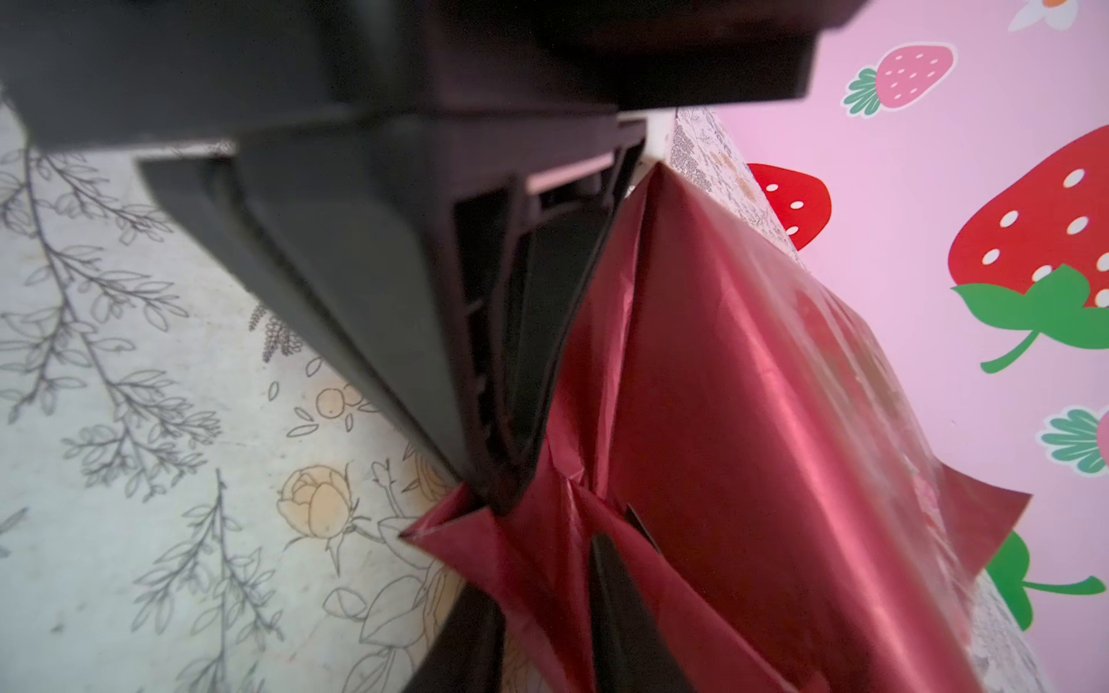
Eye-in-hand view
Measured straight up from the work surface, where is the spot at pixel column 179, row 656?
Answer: Its height is 0.0 centimeters.
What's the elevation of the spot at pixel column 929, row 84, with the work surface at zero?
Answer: It's 18.1 centimeters up.
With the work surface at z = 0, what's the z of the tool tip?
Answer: The drop is 3.8 centimeters.
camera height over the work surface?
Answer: It's 12.7 centimeters up.
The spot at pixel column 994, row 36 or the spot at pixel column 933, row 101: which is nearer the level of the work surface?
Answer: The spot at pixel column 933, row 101 is lower.
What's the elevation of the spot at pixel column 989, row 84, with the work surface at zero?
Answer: Its height is 21.3 centimeters.
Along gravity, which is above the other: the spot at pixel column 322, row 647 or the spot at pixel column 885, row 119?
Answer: It's the spot at pixel column 885, row 119.
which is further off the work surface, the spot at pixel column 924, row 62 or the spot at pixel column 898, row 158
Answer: The spot at pixel column 924, row 62 is higher.
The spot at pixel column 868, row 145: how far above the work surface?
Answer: Its height is 11.2 centimeters.
